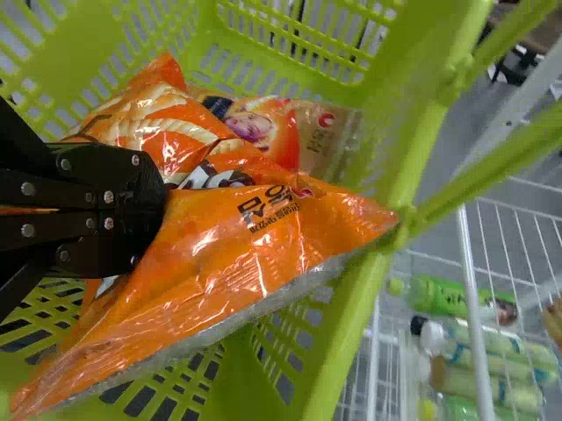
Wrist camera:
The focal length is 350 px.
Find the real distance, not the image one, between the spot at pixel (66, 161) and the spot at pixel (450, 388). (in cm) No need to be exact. 56 cm
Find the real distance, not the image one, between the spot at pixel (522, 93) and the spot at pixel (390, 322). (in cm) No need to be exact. 43 cm
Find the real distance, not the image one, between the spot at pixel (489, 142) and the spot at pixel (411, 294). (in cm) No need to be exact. 32 cm
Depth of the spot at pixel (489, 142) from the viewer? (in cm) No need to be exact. 37 cm
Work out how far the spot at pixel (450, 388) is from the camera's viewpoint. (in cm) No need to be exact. 49 cm
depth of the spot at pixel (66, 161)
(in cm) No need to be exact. 12 cm
